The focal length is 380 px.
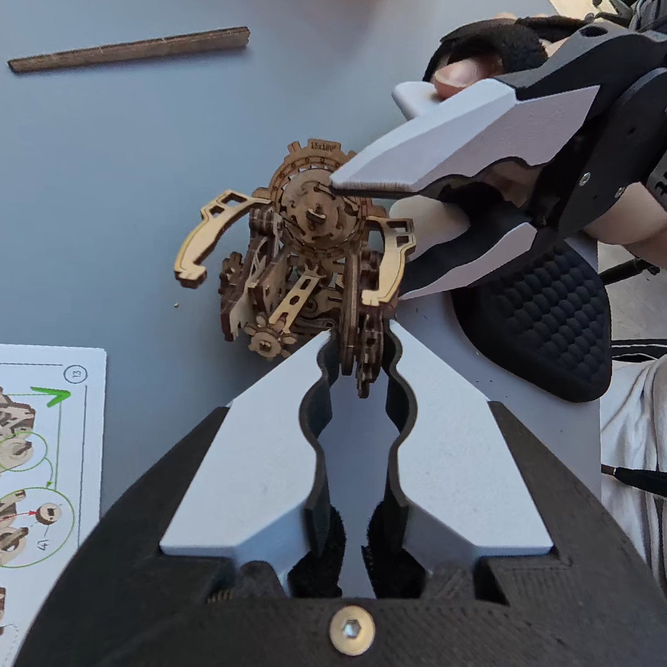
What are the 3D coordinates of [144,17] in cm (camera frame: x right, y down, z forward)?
(-8.1, -13.8, 18.8)

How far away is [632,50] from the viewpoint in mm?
131

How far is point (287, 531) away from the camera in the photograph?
0.220 ft

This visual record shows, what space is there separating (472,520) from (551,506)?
0.015 meters

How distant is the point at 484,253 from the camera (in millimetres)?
175

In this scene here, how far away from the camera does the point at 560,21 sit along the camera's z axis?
16.8 cm

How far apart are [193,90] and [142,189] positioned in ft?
0.194

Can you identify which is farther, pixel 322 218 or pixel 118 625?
pixel 322 218

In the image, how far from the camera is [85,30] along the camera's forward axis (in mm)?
173

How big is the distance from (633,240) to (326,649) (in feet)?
1.440

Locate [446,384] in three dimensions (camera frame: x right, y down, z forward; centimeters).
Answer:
(3.1, 1.4, 9.8)

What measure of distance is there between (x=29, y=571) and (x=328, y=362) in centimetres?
11.1

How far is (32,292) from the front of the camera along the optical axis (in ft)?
0.462

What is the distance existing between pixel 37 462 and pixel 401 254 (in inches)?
5.41

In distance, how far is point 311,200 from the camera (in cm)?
14.3

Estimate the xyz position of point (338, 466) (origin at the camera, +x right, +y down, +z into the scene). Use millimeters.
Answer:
(4, 64, 179)

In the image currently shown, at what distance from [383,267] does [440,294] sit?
0.125 meters

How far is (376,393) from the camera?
0.657ft

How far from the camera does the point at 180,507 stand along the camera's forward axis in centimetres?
7.1
